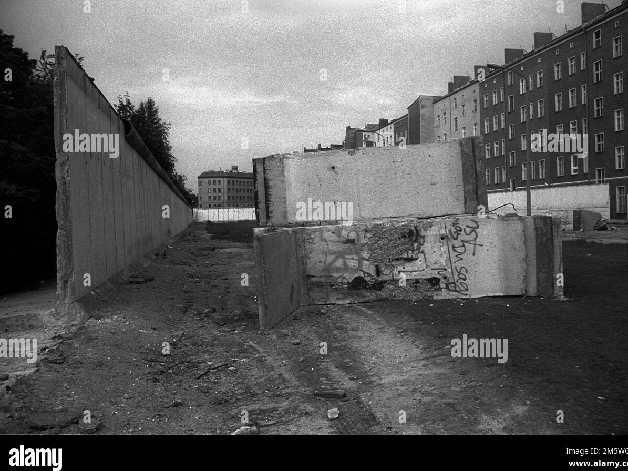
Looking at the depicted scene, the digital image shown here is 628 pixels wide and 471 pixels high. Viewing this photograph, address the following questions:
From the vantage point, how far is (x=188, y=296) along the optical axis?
909 centimetres

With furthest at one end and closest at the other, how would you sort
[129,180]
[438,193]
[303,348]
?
[129,180] → [438,193] → [303,348]

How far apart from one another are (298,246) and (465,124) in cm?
5828

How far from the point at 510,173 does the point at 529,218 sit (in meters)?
48.6

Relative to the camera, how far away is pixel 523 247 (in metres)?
7.88

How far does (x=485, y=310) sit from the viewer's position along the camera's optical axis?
7201 millimetres

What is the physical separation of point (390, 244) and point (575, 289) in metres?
3.45

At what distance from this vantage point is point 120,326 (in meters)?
6.07

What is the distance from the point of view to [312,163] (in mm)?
8699

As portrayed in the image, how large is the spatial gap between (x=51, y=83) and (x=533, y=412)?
9.81 metres

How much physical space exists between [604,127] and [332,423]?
44096 millimetres

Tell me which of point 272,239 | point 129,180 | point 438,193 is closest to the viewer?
point 272,239

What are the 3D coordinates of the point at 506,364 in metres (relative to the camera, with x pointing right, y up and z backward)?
(1.84, -1.23, -4.87)

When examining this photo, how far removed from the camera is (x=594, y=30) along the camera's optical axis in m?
40.4

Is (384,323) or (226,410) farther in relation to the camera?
(384,323)

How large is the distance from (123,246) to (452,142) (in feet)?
20.3

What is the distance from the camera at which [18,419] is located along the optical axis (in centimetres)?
369

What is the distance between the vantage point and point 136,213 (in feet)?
38.9

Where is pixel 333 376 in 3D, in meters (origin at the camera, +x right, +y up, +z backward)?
(0.19, -1.36, -4.94)

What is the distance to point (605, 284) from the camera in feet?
30.2

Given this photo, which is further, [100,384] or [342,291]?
[342,291]

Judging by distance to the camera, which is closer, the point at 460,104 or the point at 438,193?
the point at 438,193

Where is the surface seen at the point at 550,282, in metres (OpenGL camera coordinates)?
(3.63, -0.72, -7.81)
